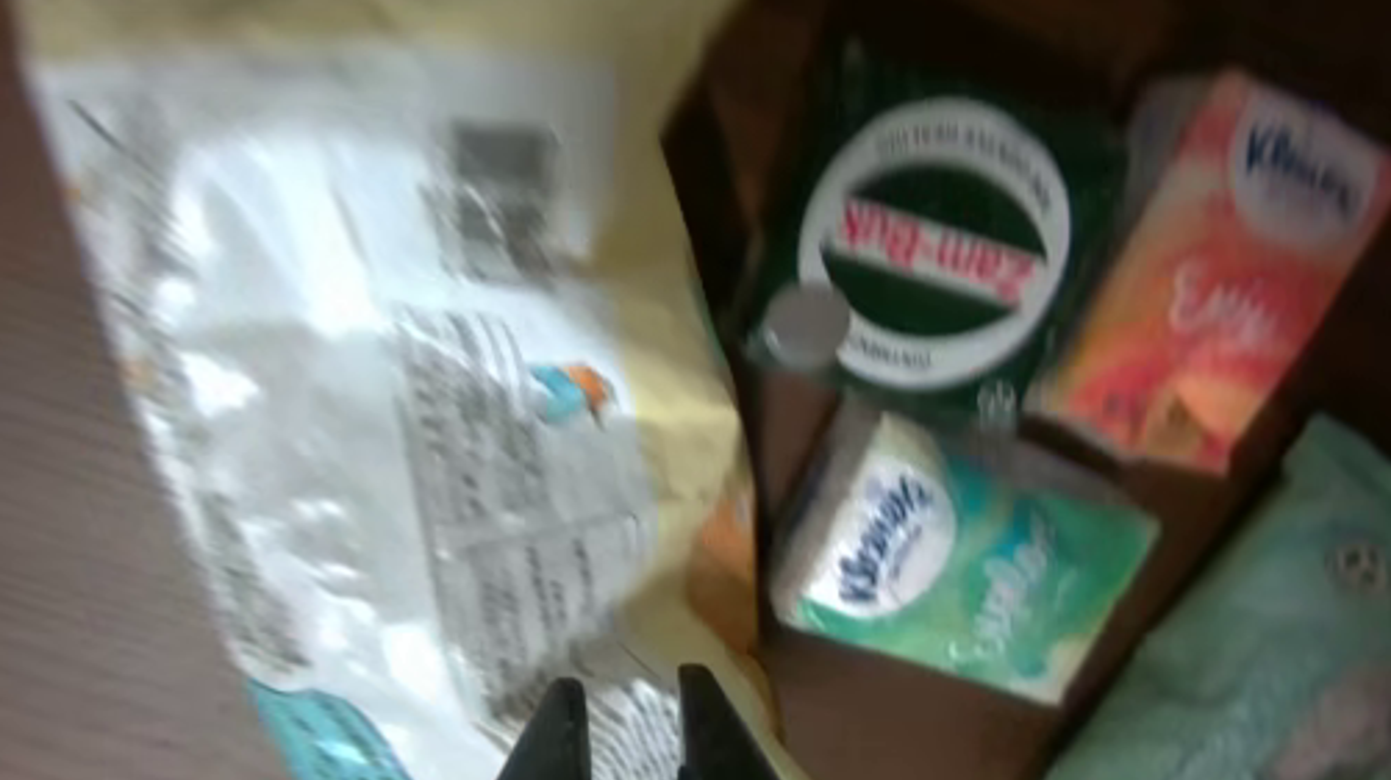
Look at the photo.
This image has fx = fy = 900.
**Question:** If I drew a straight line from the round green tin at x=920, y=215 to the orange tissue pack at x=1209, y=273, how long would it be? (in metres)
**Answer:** Roughly 0.061 m.

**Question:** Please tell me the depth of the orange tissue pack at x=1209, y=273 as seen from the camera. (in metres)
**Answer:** Roughly 0.180 m.

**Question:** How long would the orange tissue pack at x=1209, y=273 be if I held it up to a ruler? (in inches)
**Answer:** Roughly 3.0 in.

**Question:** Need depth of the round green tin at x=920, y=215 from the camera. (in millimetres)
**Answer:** Roughly 175 mm.

